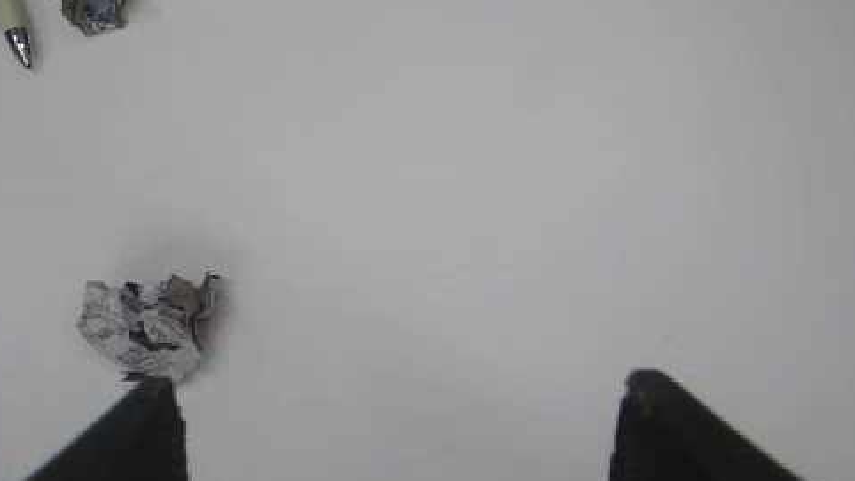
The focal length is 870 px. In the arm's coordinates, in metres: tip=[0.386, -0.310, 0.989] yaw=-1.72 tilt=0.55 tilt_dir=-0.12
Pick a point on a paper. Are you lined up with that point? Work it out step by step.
Paper: pixel (153, 331)
Where the gripper would land: (394, 352)
Offset right in the image ~ -0.086 m
Offset up in the image ~ 0.009 m
Image right, in the arm's axes = (cos(yaw), sin(yaw)) = (cos(-1.72), sin(-1.72)) = (-0.149, -0.989)
Image up, in the arm's axes = (-sin(yaw), cos(yaw)) = (0.989, -0.149)
Move = offset right * image right + offset up * image up = -0.086 * (-0.149, -0.989) + 0.009 * (0.989, -0.149) = (0.022, 0.084) m
Target = tip + move = (0.386, -0.310) + (0.022, 0.084) = (0.408, -0.226) m
Length of the move = sqrt(0.022**2 + 0.084**2) = 0.087 m
Lined up (within 0.02 m)? 0.087 >= 0.02, so no
